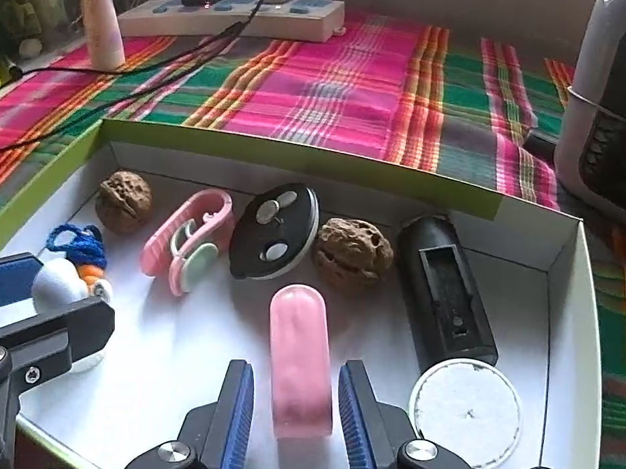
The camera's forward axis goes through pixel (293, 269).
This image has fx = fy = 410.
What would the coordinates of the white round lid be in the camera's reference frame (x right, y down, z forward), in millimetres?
[46, 39, 98]
